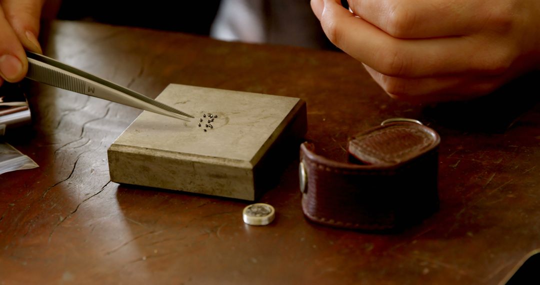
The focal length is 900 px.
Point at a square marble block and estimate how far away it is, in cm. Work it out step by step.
Position in the image: (214, 149)
Edges: (109, 157), (305, 129)
Span in pixels = √((305 - 109)² + (157 - 129)²) = 198 px
Real span ≈ 11.2 cm
Depth = focal length × real span / span in pixels = 900 × 11.2 / 198 = 50.9 cm
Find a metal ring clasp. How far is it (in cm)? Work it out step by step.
Position in the image: (400, 120)
Edges: (382, 121), (421, 122)
Span in pixels = √((421 - 382)² + (122 - 121)²) = 39 px
Real span ≈ 2.3 cm
Depth = focal length × real span / span in pixels = 900 × 2.3 / 39 = 53.1 cm
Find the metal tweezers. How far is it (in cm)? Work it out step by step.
Position in the image: (93, 85)
Edges: (28, 64), (191, 116)
Span in pixels = √((191 - 28)² + (116 - 64)²) = 171 px
Real span ≈ 10.0 cm
Depth = focal length × real span / span in pixels = 900 × 10.0 / 171 = 52.6 cm
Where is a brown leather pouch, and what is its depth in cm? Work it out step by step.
Position in the image: (374, 180)
Edges: (302, 201), (438, 160)
Span in pixels = √((438 - 302)² + (201 - 160)²) = 142 px
Real span ≈ 7.2 cm
Depth = focal length × real span / span in pixels = 900 × 7.2 / 142 = 45.6 cm
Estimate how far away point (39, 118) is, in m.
0.612
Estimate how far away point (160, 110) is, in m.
0.533
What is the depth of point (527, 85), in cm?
61.3
